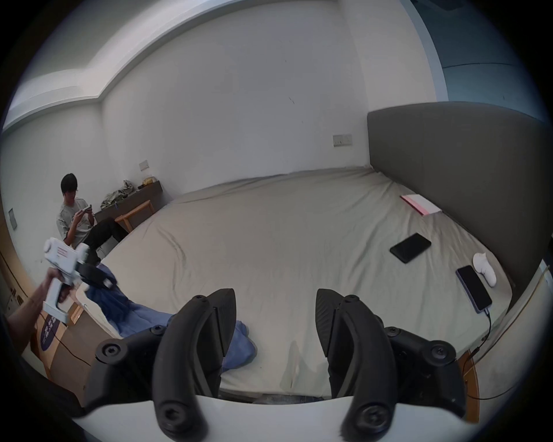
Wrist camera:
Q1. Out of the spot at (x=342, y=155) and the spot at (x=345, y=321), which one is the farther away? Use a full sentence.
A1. In terms of distance to the camera, between the spot at (x=342, y=155) and the spot at (x=345, y=321) the larger belongs to the spot at (x=342, y=155).

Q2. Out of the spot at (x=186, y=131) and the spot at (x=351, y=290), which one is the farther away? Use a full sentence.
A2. In terms of distance to the camera, between the spot at (x=186, y=131) and the spot at (x=351, y=290) the larger belongs to the spot at (x=186, y=131).

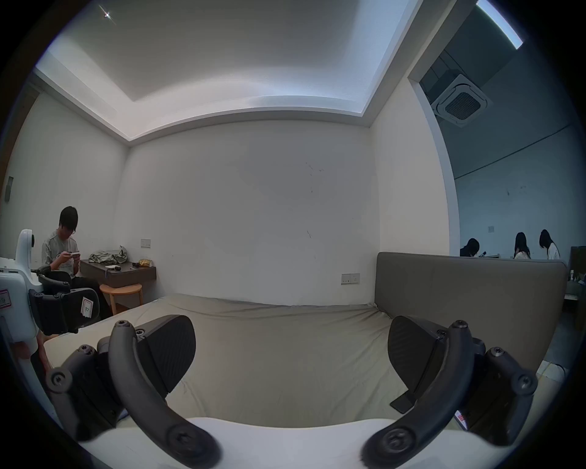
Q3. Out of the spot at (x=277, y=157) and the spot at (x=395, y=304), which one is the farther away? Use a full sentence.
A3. In terms of distance to the camera, between the spot at (x=277, y=157) and the spot at (x=395, y=304) the larger belongs to the spot at (x=277, y=157).

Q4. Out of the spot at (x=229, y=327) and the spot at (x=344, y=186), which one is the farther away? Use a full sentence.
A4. In terms of distance to the camera, between the spot at (x=229, y=327) and the spot at (x=344, y=186) the larger belongs to the spot at (x=344, y=186).

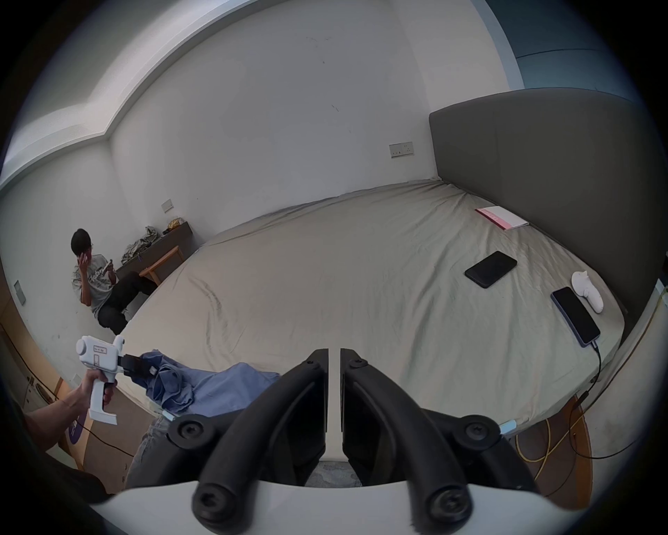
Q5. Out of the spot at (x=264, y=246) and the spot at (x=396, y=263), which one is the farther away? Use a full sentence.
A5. In terms of distance to the camera, between the spot at (x=264, y=246) and the spot at (x=396, y=263) the larger belongs to the spot at (x=264, y=246).

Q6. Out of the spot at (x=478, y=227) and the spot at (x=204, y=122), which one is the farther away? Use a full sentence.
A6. In terms of distance to the camera, between the spot at (x=478, y=227) and the spot at (x=204, y=122) the larger belongs to the spot at (x=204, y=122).

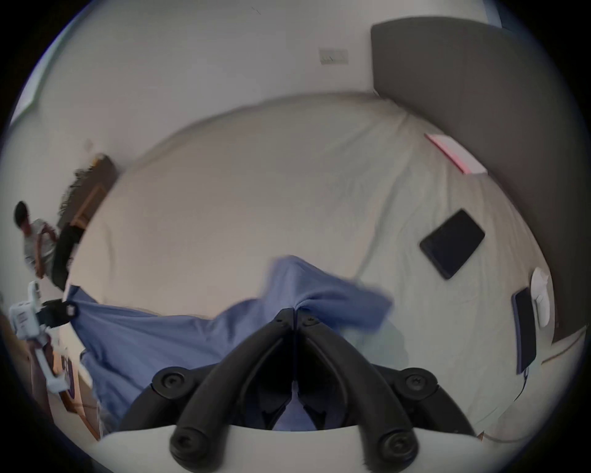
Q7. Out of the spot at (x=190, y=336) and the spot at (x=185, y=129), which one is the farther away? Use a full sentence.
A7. In terms of distance to the camera, between the spot at (x=190, y=336) and the spot at (x=185, y=129) the larger belongs to the spot at (x=185, y=129).

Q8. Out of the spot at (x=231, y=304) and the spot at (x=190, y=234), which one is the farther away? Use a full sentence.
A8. In terms of distance to the camera, between the spot at (x=231, y=304) and the spot at (x=190, y=234) the larger belongs to the spot at (x=190, y=234).

